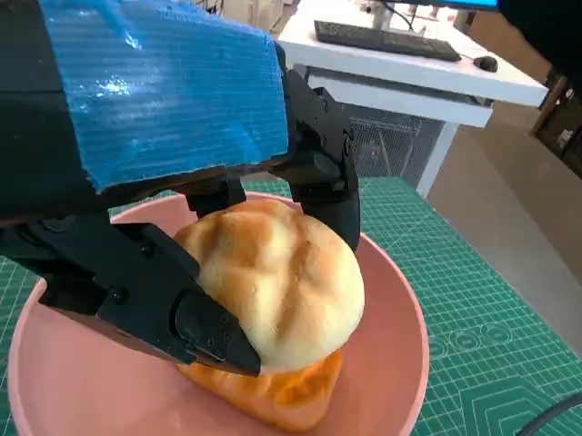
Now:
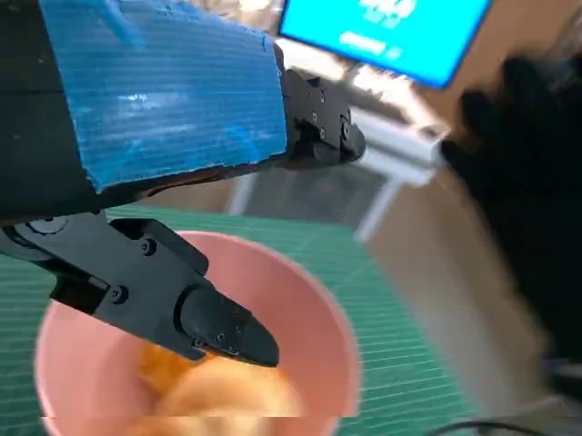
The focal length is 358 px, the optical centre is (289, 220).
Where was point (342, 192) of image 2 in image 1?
[392, 149]
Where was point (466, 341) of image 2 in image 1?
[557, 294]
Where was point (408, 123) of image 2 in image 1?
[457, 59]
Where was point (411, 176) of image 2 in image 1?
[469, 117]
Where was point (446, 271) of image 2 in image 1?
[524, 220]
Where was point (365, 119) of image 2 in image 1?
[406, 62]
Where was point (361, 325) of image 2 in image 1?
[430, 282]
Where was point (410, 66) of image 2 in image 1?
out of view
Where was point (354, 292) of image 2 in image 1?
[416, 247]
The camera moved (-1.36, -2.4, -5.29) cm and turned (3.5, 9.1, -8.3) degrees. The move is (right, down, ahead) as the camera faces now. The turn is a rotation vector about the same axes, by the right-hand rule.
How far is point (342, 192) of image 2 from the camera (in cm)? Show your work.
Match in image 1: (392, 149)
Lens distortion: small
Corrected for the turn = (392, 149) rotated by (-3.5, -9.1, 8.3) degrees = (339, 184)
Parallax in y = 184 - 192 = -8 px, too small to triangulate
Depth ≈ 128.8 cm
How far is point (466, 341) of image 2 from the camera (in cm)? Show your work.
Match in image 1: (557, 294)
Lens distortion: small
Corrected for the turn = (557, 294) rotated by (-3.5, -9.1, 8.3) degrees = (467, 340)
Parallax in x = 467 - 466 = 1 px, too small to triangulate
Depth ≈ 162.7 cm
